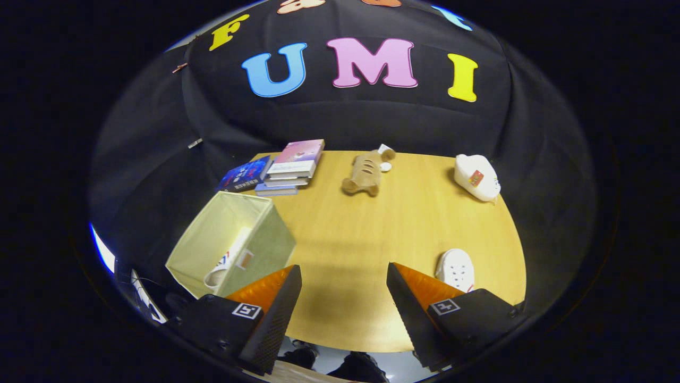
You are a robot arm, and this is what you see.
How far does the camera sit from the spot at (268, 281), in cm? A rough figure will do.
The spot at (268, 281) sits about 11 cm away.
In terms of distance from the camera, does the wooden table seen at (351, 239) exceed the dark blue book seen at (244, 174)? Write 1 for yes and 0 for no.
0
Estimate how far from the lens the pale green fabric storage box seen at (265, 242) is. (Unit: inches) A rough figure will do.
Approximately 12 in.
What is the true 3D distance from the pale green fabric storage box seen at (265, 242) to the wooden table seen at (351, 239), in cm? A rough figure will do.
Looks like 21 cm.
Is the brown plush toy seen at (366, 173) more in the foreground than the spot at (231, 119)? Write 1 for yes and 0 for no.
1
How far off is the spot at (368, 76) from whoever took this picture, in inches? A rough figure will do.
21 in, roughly.
